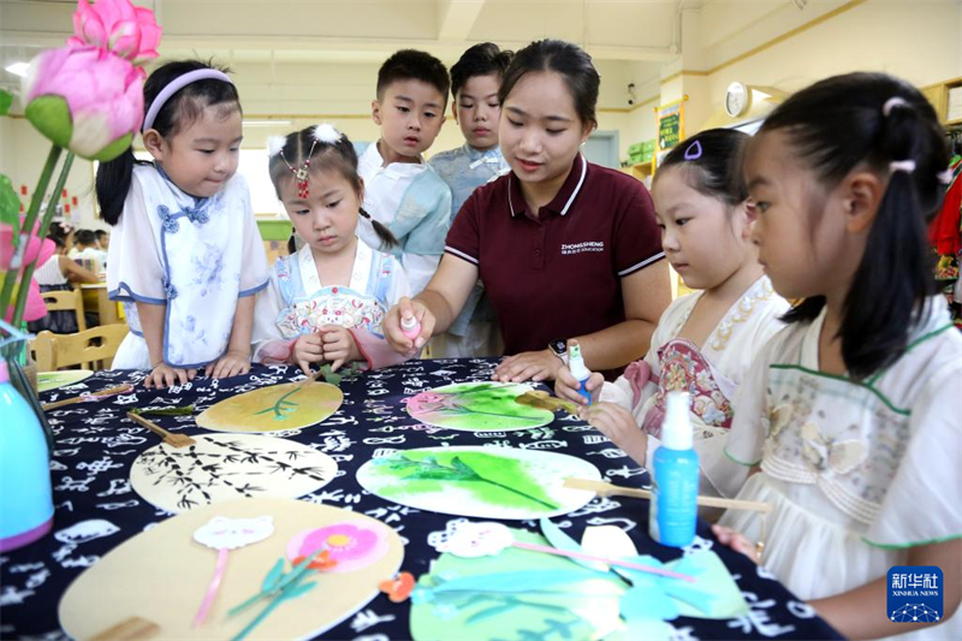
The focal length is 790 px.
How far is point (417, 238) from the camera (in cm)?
179.9
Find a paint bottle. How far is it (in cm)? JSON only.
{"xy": [675, 478], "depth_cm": 68.1}
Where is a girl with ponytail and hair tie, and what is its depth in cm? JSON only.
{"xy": [183, 231], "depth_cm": 136.8}
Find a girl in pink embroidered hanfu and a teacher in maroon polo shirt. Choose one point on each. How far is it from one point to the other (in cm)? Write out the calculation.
Girl in pink embroidered hanfu: at (698, 318), depth ≈ 114.7 cm
Teacher in maroon polo shirt: at (550, 235), depth ≈ 146.6 cm
Difference across the image ≈ 24.4 cm
Depth difference = 146.6 - 114.7 = 31.9 cm
Distance = sqrt(difference across the image^2 + depth difference^2) = sqrt(24.4^2 + 31.9^2) = 40.2 cm
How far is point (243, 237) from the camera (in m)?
1.462
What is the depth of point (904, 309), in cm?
74.2
